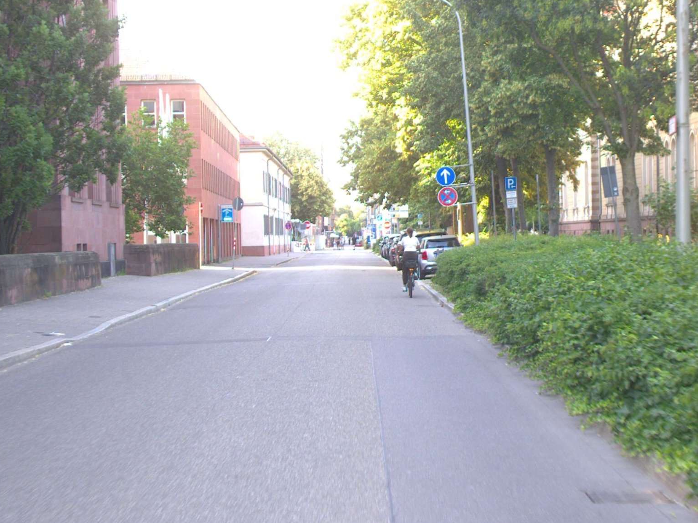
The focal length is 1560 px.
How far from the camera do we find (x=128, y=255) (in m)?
51.6

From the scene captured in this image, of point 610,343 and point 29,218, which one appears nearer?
point 610,343

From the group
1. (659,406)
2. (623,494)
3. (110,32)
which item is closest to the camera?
(623,494)

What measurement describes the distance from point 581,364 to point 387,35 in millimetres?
53855

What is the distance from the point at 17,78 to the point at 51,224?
1180 centimetres

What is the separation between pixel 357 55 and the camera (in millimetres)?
72367

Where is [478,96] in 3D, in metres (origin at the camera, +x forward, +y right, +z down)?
(54.47, 4.52, -5.76)

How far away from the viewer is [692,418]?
9.47 meters

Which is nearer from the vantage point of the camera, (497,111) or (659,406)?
(659,406)

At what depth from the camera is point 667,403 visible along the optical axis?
1074 centimetres

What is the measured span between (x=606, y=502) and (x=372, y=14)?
199 ft

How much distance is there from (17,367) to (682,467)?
1192 centimetres

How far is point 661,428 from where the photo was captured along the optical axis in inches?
414

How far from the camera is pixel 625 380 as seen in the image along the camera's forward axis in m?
11.5

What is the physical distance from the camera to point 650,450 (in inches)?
413

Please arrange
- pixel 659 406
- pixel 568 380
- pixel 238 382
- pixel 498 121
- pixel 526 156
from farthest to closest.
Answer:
pixel 526 156 → pixel 498 121 → pixel 238 382 → pixel 568 380 → pixel 659 406

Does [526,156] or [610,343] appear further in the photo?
[526,156]

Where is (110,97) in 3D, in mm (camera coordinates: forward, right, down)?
(36996, -5649, -3852)

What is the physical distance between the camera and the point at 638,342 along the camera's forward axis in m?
11.8

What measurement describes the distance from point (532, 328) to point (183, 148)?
45007mm

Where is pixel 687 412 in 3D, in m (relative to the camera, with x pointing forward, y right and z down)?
(10.11, 2.20, 0.98)

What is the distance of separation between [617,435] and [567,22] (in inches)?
689

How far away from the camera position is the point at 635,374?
11.5 m
